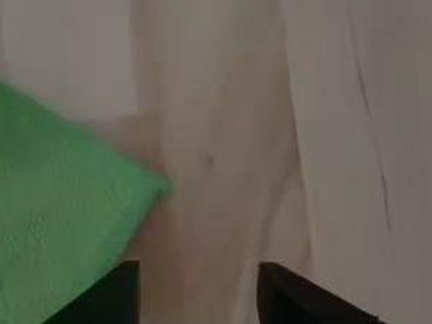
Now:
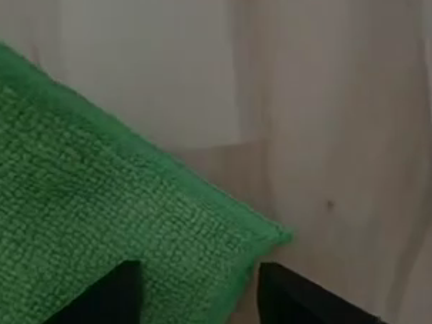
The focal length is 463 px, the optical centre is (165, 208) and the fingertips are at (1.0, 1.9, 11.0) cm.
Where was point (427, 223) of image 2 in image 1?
[288, 175]
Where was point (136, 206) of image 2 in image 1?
[55, 165]
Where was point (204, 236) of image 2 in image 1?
[109, 187]
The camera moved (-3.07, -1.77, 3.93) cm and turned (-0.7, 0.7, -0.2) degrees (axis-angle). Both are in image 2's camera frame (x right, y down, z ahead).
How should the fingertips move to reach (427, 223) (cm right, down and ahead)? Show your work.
In image 1: (288, 175)
Lens distortion: small
Without the rotation = (288, 175) rotated by (0.7, -0.7, 0.2) degrees = (282, 170)
Parallax in x = 282 - 427 = -145 px
Pixels from centre = 282 - 165 = 117 px
Depth = (focal length * move right - pixels from centre * move ahead) / parallax = (463 * (-3.07) - 117 * 3.93) / (-145) = (-1421.41 - 459.81) / (-145) = -1881.22 / (-145) = 13.0 cm
Right of the camera = (x - centre x) * depth / focal length = (427 - 165) * 13.0 / 463 = 7.4 cm
Down from the camera = (y - centre y) * depth / focal length = (223 - 208) * 13.0 / 463 = 0.4 cm
From the fingertips = (right, down, depth) - fingertips = (7.4, 0.4, 13.0) - (1.0, 1.9, 11.0) = (6.4, -1.5, 2.0) cm
Between the fingers? no
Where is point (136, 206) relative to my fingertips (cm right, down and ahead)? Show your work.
In image 1: (55, 165)
Lens distortion: small
Without the rotation = (55, 165) rotated by (0.7, -0.7, 0.2) degrees = (49, 159)
Parallax in x = 49 - 136 = -87 px
Pixels from centre = 49 - 165 = -116 px
Depth = (focal length * move right - pixels from centre * move ahead) / parallax = (463 * (-3.07) - (-116) * 3.93) / (-87) = (-1421.41 - (-455.88)) / (-87) = -965.53 / (-87) = 11.1 cm
Right of the camera = (x - centre x) * depth / focal length = (136 - 165) * 11.1 / 463 = -0.7 cm
Down from the camera = (y - centre y) * depth / focal length = (206 - 208) * 11.1 / 463 = 0.0 cm
From the fingertips = (right, down, depth) - fingertips = (-0.7, 0.0, 11.1) - (1.0, 1.9, 11.0) = (-1.7, -1.9, 0.1) cm
Between the fingers? maybe
